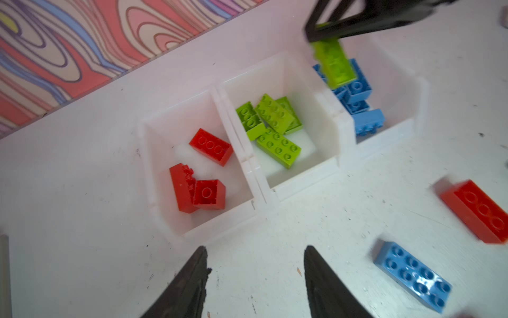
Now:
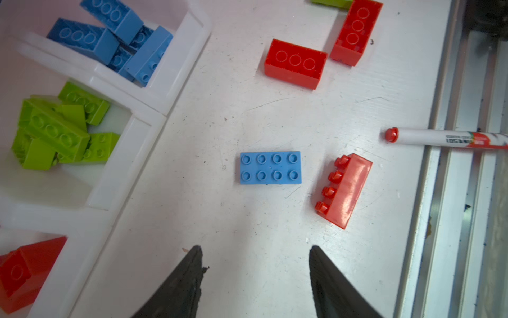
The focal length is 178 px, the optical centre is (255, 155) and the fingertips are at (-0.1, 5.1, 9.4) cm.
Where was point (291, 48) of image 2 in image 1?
[484, 198]
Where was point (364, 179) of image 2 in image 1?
out of view
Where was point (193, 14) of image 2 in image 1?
[415, 120]
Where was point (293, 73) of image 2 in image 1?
[476, 218]
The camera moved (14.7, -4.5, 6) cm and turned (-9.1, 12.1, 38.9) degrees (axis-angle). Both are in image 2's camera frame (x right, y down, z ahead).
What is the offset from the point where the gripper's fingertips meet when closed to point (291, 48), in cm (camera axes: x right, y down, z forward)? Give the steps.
Match in image 1: (484, 198)
Lens distortion: small
Without the rotation = (484, 198) rotated by (9.1, -12.1, -38.9) degrees = (385, 50)
Shift in x = 385 − 291 = 94 px
Pixels from centre = 385 − 255 = 130 px
Depth = (focal length × move right − pixels from centre × move ahead) / shift = (178 × 14.7 − 130 × 6) / 94 = (2616.6 − 780) / 94 = 1836.6 / 94 = 19.5 cm
Right of the camera ≈ 3.9 cm
Down from the camera ≈ -10.9 cm
From the fingertips = (right, down, depth) − fingertips = (3.9, -10.9, 19.5) − (-0.1, 5.1, 9.4) = (4.0, -16.0, 10.1) cm
Between the fingers? no
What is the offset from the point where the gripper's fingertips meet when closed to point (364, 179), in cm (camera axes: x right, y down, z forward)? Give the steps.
Match in image 1: out of view, so can't triangulate
Depth by eye ≈ 16.2 cm
Right of the camera ≈ 9.9 cm
Down from the camera ≈ 2.0 cm
From the fingertips = (right, down, depth) − fingertips = (9.9, 2.0, 16.2) − (-0.1, 5.1, 9.4) = (10.0, -3.1, 6.8) cm
Between the fingers? no
